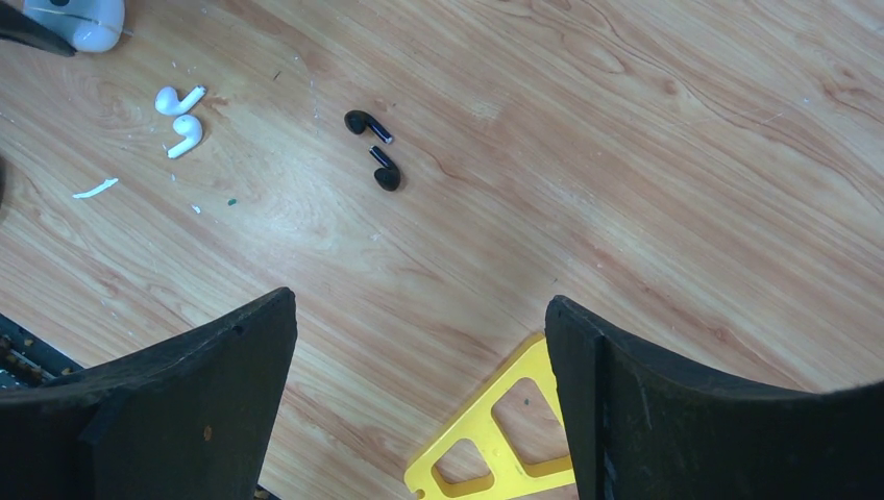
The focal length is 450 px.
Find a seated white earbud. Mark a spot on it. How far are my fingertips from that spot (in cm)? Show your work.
Where the fingertips would meet: pixel (419, 301), depth ≈ 14.9 cm
Seated white earbud: pixel (189, 127), depth ≈ 28.8 cm
Ahead = object depth − fingertip depth = 28.8 − 14.9 = 13.9 cm
Right of the fingertips ≈ -15.5 cm
Down from the fingertips ≈ -9.6 cm
Total distance = √(ahead² + right² + down²) = √(13.9² + (-15.5)² + (-9.6)²) = 22.9 cm
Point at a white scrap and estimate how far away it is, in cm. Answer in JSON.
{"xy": [108, 182], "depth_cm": 30.0}
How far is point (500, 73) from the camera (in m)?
0.284
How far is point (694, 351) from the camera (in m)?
0.287
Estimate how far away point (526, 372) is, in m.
0.277
